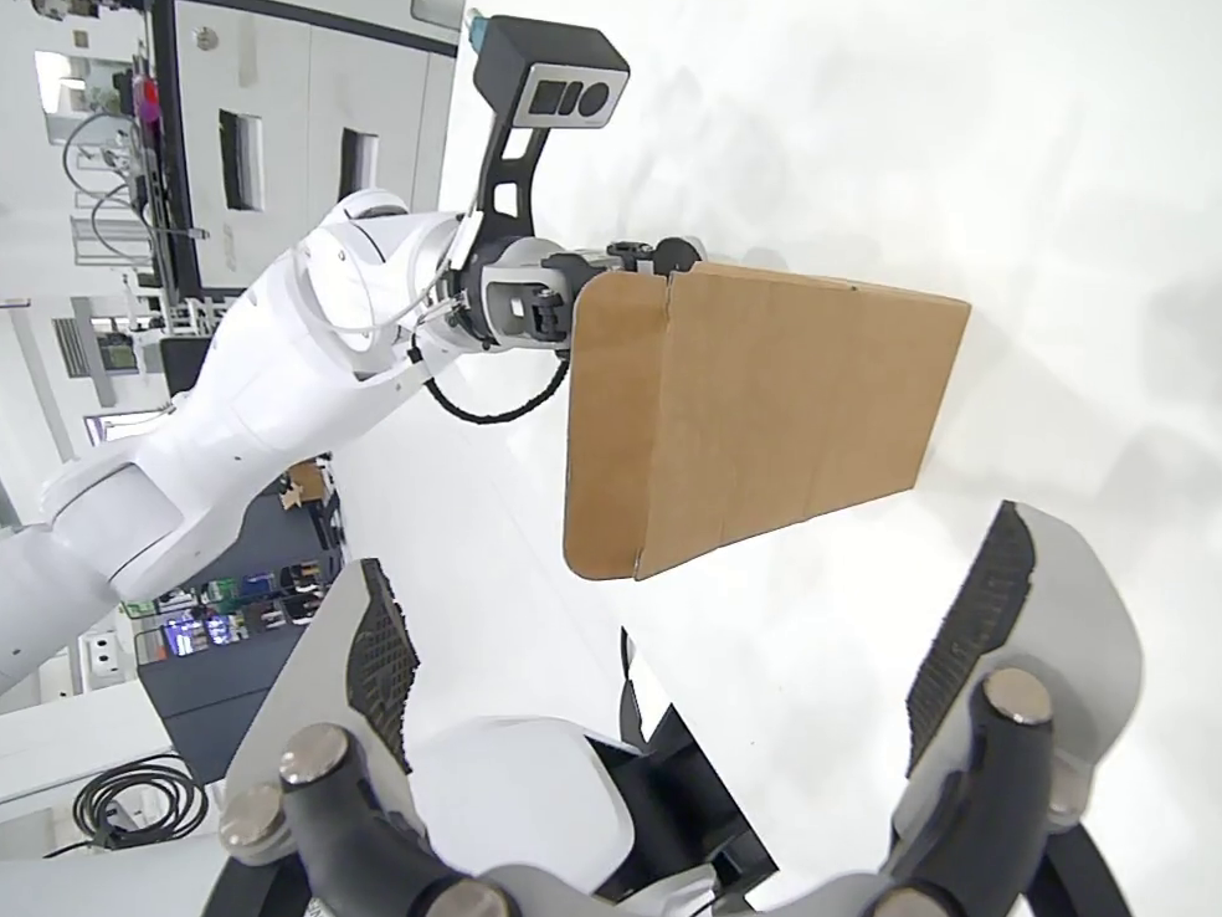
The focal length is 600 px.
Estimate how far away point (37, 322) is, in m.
3.83
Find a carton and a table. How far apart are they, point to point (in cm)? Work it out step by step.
Carton: pixel (776, 403), depth ≈ 17.6 cm
Table: pixel (1175, 141), depth ≈ 17.3 cm
Difference in the image plane ≈ 15.4 cm
Depth difference = 17.6 − 17.3 = 0.3 cm
Straight-line distance = √(difference in the image plane² + depth difference²) = √(15.4² + 0.3²) = 15.4 cm
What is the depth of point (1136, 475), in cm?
20.0
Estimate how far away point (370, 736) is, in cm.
8.3
